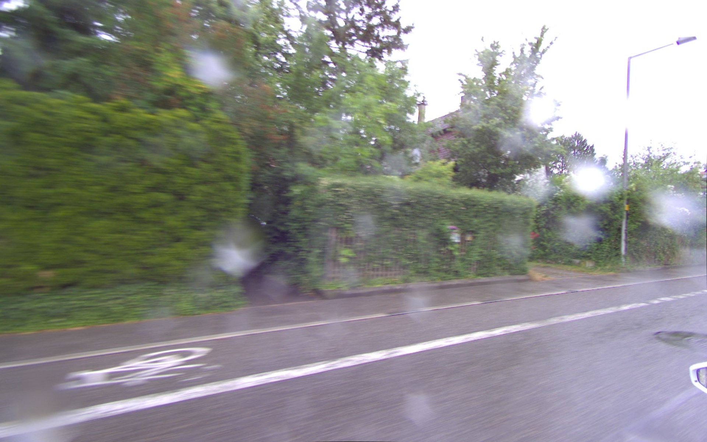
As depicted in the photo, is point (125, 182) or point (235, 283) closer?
point (125, 182)

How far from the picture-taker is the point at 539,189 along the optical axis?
16321 mm

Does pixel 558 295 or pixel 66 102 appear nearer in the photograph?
pixel 66 102

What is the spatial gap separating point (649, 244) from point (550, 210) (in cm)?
410

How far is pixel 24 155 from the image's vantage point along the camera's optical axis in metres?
4.89

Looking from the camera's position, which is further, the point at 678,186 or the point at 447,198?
the point at 678,186

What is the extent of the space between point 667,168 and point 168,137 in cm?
2513

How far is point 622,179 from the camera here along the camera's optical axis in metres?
14.1

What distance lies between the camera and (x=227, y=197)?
6.33 metres

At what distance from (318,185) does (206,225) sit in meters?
2.37

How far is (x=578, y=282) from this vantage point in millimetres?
9880

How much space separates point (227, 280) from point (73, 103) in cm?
342

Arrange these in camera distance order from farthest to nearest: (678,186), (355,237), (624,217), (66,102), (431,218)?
1. (678,186)
2. (624,217)
3. (431,218)
4. (355,237)
5. (66,102)

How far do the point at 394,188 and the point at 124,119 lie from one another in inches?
201

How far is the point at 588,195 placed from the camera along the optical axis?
13560 mm

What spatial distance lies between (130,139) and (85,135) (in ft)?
1.82

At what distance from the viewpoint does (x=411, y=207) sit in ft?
27.3

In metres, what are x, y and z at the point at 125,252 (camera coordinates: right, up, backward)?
(-3.46, -0.41, -5.44)

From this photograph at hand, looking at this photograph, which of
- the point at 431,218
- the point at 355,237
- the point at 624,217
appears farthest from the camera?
the point at 624,217

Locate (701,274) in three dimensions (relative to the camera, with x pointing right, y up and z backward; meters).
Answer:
(12.20, -1.72, -12.82)

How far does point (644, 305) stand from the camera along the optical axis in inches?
280

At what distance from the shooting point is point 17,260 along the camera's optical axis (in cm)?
479

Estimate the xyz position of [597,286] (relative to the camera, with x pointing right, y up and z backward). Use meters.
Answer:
(6.31, -1.59, -9.48)
